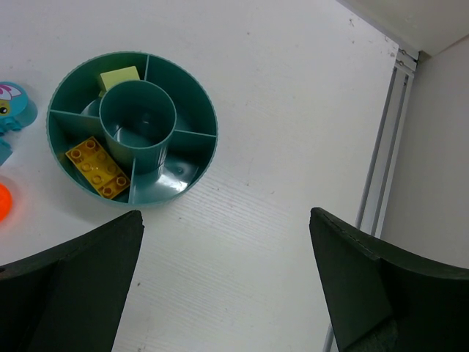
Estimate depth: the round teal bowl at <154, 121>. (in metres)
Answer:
0.312 meters
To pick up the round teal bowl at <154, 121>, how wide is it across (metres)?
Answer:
0.148 meters
